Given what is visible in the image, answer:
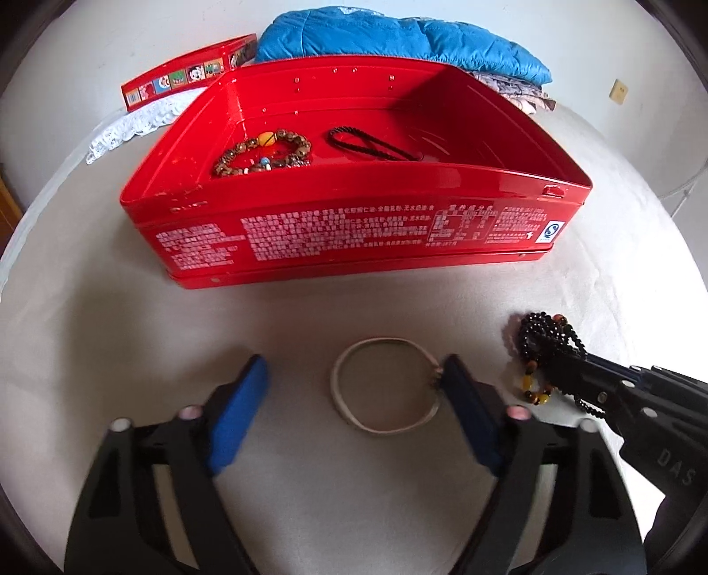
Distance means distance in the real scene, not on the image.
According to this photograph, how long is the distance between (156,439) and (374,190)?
0.373 ft

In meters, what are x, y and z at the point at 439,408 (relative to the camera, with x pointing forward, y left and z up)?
(0.109, -0.037, -0.052)

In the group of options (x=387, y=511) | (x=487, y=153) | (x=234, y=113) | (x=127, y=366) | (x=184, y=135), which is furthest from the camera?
(x=234, y=113)

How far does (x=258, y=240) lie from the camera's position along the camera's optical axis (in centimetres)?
11.1

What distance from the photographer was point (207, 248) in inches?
4.32

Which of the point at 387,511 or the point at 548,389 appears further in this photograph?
the point at 548,389

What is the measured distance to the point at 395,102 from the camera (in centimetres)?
25.4

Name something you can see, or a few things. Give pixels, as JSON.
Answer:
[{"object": "pale thin bangle", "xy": [343, 408]}]

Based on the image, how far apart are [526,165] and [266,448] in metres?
0.24

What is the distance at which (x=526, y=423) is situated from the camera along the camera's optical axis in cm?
6.3

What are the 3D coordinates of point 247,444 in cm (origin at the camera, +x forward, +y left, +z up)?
(9.8, 4.7, -6.7)

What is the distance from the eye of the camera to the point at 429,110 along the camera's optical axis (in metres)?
0.26

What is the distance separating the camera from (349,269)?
0.456 ft

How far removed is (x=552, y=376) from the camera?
107 mm

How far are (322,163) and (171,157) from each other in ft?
0.38

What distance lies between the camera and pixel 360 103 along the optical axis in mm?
252

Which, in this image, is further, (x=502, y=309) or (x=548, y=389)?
(x=502, y=309)

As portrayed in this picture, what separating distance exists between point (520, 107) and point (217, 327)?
0.46 m
